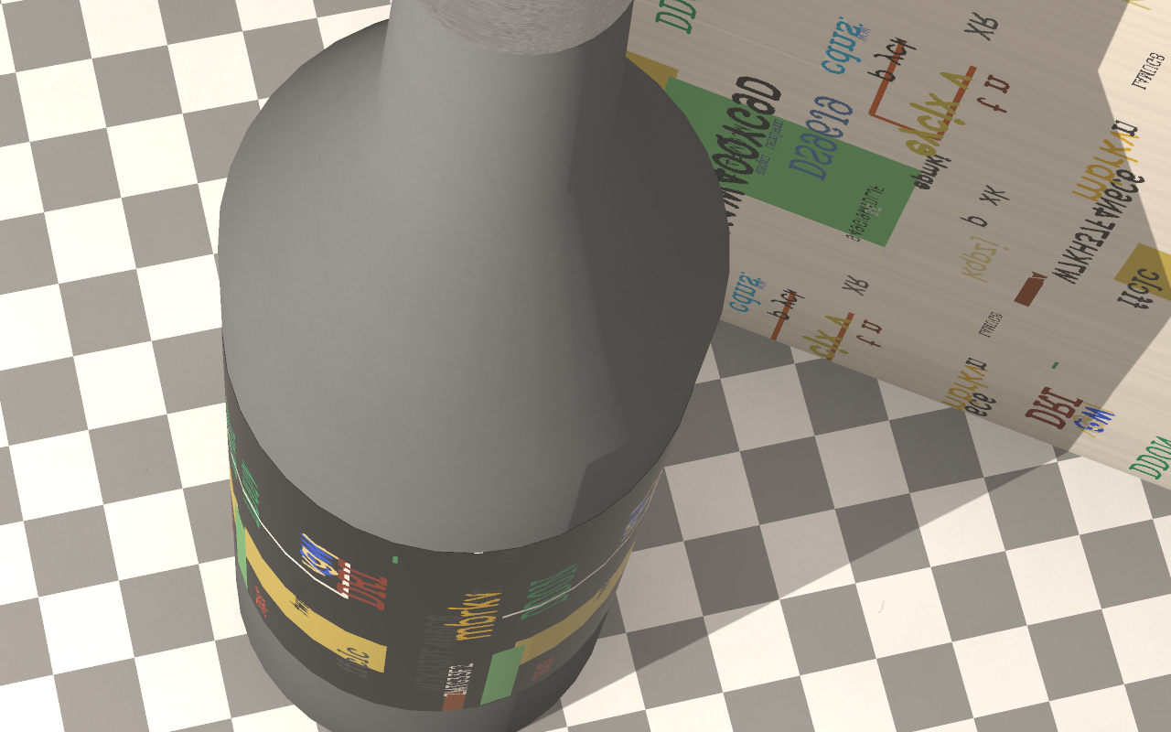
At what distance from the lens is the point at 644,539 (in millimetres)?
649

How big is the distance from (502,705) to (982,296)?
0.12m

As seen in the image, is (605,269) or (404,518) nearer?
(605,269)

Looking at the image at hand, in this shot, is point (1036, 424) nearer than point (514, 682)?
No

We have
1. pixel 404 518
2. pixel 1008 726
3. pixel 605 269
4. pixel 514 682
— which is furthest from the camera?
pixel 1008 726

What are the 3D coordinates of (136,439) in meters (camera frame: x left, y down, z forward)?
(0.092, 0.015, 0.646)

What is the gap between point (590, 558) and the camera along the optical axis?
1.708 ft

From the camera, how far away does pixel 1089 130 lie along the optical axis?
20.87 inches

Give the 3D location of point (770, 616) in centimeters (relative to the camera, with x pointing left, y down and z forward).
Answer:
(-3.8, 5.1, 64.6)

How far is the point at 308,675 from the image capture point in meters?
0.60

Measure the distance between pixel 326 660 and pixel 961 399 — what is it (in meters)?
0.16

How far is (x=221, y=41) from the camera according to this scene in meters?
0.68

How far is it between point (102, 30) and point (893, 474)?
0.19 meters

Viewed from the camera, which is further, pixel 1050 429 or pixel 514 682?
pixel 1050 429

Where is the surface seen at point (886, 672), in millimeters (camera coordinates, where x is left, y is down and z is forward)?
(-61, 62, 644)

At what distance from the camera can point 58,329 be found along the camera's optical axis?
0.65 meters

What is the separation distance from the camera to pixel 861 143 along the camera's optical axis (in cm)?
56.5

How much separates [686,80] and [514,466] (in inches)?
5.31

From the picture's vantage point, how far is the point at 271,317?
1.479 ft

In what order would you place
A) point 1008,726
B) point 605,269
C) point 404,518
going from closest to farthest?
point 605,269 → point 404,518 → point 1008,726

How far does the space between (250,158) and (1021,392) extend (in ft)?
0.76

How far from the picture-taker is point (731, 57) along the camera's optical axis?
0.55 meters

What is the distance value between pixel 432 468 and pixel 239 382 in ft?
0.14
